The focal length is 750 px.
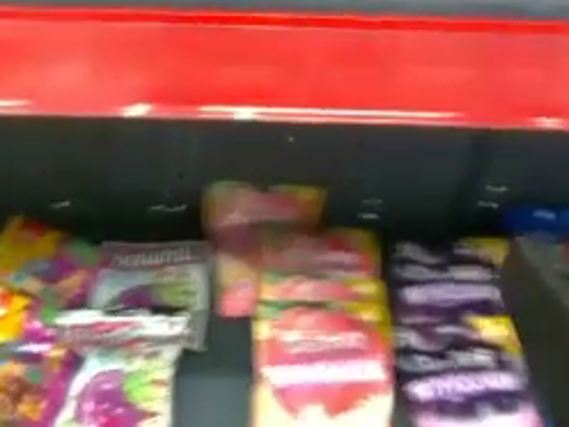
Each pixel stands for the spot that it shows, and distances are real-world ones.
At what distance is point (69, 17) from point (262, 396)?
42.4 cm

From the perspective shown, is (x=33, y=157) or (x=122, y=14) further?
(x=33, y=157)

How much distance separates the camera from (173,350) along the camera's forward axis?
0.63m

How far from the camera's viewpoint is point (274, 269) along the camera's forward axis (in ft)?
2.38

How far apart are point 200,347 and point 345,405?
14.0cm

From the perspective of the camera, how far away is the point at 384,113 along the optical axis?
1.025 ft

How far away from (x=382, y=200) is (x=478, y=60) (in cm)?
48.8

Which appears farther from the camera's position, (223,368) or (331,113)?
(223,368)

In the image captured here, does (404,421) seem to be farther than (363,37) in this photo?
Yes

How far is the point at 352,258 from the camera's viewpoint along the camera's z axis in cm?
75.5

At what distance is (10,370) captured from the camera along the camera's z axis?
617mm

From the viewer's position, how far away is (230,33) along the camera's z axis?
0.965 ft

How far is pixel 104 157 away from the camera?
73.7 cm

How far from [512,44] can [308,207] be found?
485mm

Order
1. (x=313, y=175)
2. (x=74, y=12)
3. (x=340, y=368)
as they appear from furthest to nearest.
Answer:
(x=313, y=175) > (x=340, y=368) > (x=74, y=12)

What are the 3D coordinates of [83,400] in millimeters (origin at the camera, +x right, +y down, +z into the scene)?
(-165, 154, 598)

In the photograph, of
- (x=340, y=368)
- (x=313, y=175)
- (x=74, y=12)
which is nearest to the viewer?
(x=74, y=12)

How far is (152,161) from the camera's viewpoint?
74.3 centimetres

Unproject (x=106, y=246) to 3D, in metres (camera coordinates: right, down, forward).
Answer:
(-0.179, 0.034, 0.748)

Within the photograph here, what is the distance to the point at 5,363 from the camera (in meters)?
0.62

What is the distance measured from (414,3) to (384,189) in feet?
1.59

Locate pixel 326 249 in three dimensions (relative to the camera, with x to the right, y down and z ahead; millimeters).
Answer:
(39, 37, 759)
